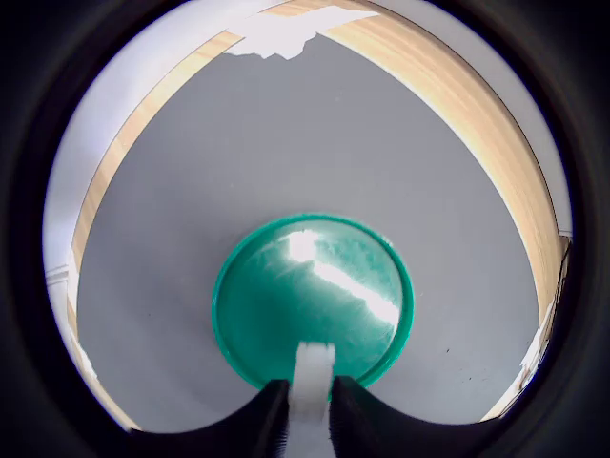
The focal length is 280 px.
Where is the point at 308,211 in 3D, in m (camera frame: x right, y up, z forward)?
(0.000, 0.010, 0.111)

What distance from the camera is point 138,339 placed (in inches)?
4.30

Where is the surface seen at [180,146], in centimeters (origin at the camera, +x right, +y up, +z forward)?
(-6.2, 4.4, 11.0)

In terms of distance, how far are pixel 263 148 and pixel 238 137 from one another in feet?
0.044

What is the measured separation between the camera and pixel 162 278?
0.110 m

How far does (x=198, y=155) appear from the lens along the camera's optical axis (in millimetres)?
110

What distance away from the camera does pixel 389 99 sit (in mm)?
111

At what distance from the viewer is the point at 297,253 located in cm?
10.7

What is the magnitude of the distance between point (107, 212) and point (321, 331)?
13.8 cm

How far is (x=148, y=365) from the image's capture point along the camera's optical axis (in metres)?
0.109

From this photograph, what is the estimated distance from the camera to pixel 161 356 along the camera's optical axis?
109mm

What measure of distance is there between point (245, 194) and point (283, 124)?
0.036 m

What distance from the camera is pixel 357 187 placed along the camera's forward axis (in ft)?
0.364

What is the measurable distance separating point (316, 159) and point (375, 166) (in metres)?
0.025

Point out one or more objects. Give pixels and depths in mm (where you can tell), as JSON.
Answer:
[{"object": "terminal", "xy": [312, 383]}, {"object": "lid", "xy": [314, 299], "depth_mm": 107}]
